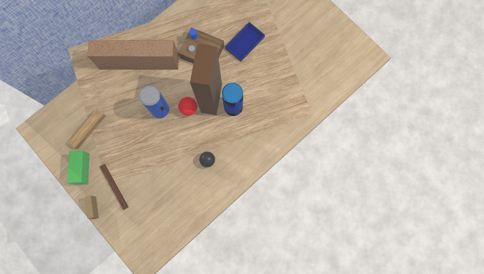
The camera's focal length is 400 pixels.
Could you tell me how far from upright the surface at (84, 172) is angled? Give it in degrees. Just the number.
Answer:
1
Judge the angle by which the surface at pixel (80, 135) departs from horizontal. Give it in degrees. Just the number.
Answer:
1
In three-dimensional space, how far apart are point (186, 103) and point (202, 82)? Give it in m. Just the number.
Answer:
0.210
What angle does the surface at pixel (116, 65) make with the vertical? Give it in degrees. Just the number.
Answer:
0
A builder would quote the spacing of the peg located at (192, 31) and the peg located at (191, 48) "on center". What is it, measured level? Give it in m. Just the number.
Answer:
0.041
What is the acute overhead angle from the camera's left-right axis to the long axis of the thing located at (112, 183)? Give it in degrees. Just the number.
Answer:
58
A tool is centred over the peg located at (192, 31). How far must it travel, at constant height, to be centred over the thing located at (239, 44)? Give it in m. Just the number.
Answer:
0.144
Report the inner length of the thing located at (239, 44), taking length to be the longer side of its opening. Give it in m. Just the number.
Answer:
0.097
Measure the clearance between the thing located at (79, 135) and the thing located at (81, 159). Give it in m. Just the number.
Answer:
0.013
